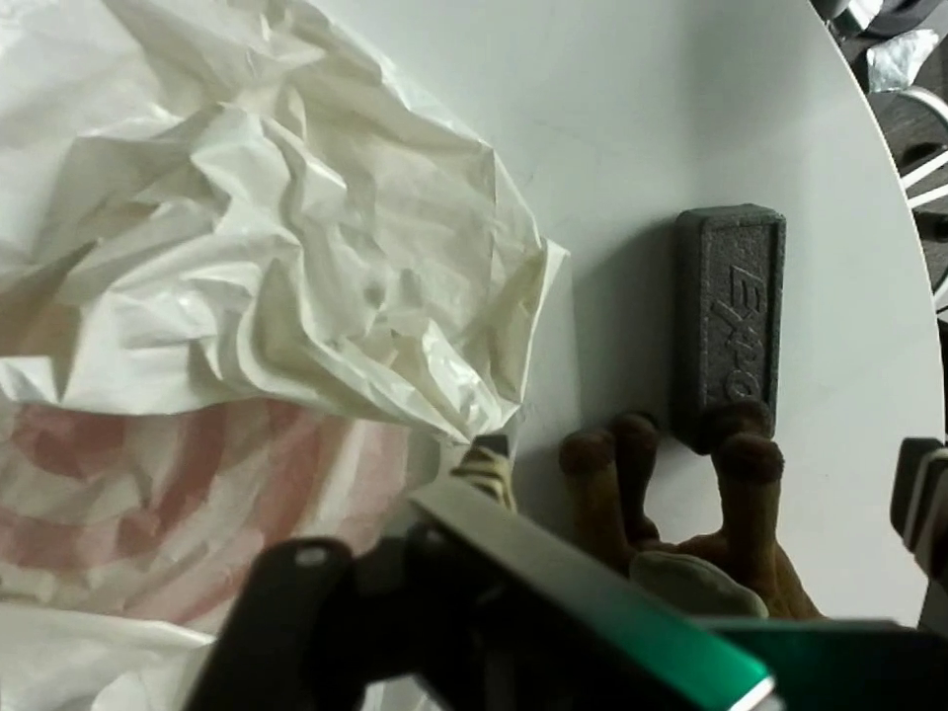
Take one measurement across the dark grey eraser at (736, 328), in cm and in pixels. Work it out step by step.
Real size ≈ 5.5 cm
Opposite edges: (673, 327), (780, 330)
Apparent size = √((780 − 673)² + (330 − 327)²) = 107 px
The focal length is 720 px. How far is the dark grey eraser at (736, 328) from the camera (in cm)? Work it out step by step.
Depth = focal length × real size / apparent size = 720 × 5.5 / 107 = 37.0 cm
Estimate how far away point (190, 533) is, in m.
0.337
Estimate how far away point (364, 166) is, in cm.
29.2
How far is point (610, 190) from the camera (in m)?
0.359
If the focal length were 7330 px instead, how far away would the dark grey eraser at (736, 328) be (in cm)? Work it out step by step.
Depth = focal length × real size / apparent size = 7330 × 5.5 / 107 = 376.8 cm
